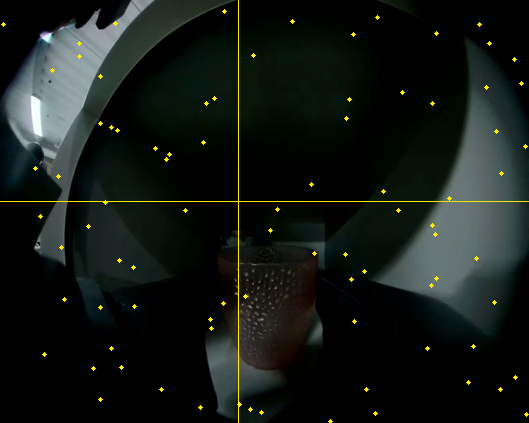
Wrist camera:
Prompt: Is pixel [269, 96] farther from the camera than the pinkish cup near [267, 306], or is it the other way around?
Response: pixel [269, 96]

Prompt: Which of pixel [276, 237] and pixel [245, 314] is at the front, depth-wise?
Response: pixel [245, 314]

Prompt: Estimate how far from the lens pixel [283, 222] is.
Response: 359 millimeters

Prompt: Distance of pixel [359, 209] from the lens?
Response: 155 millimeters

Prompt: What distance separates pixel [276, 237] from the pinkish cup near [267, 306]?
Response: 302 millimeters

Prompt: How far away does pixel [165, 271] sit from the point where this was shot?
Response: 131 millimeters

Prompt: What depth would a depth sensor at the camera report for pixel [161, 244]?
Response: 133 millimeters

